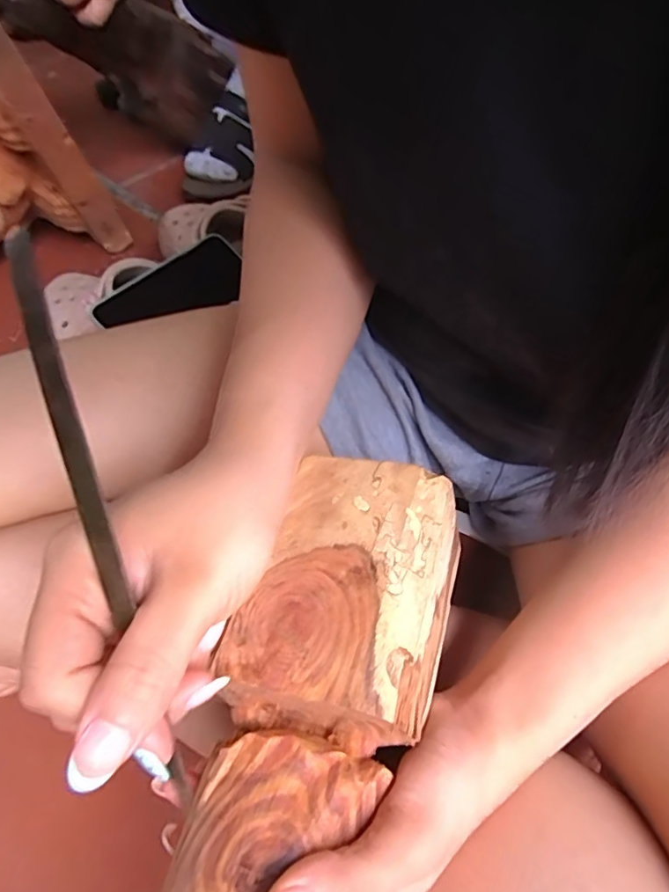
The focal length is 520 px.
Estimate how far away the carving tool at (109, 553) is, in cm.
16.5
